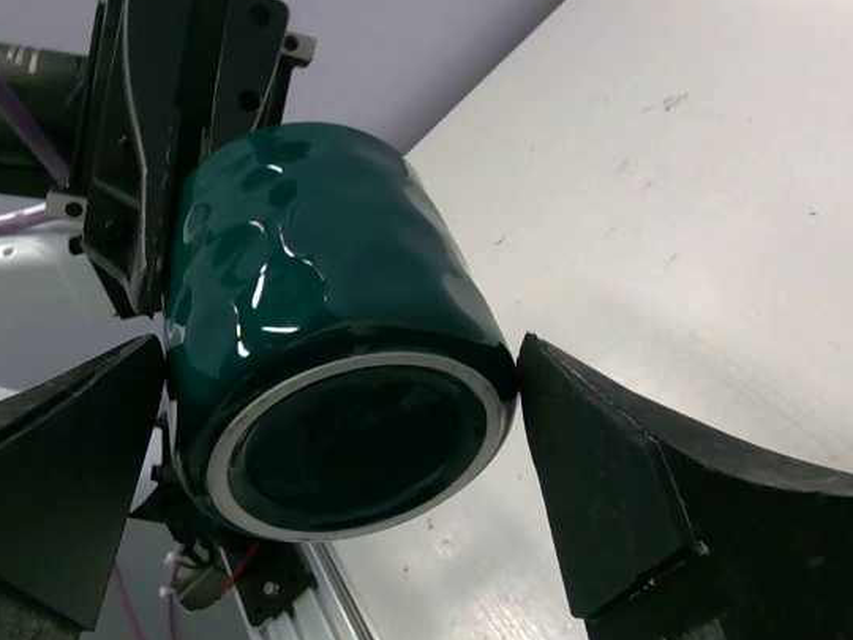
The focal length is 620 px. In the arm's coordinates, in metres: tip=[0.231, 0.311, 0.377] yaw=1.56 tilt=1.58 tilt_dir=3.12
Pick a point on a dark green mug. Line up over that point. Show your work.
Dark green mug: at (341, 372)
Going straight down, the gripper lands at: (673, 630)
Gap right in the image ≈ 0.011 m, ignoring height (the point only appears left of the landing spot because of the viewpoint)
Gap up in the image ≈ -0.017 m, ignoring height (the point only appears above the landing spot because of the viewpoint)
Image right, in the arm's axes = (cos(yaw), sin(yaw)) = (cos(1.56), sin(1.56)) = (0.011, 1.000)
Image up, in the arm's axes = (-sin(yaw), cos(yaw)) = (-1.000, 0.011)
Move = gap right · image right + gap up · image up = 0.011 · (0.011, 1.000) + (-0.017) · (-1.000, 0.011) = (0.017, 0.011) m
Target = tip + move = (0.231, 0.311) + (0.017, 0.011) = (0.248, 0.322) m
Length of the move = √(0.017² + 0.011²) = 0.02025 m
Lined up already (within 0.02 m)? 0.02025 ≥ 0.02, so no
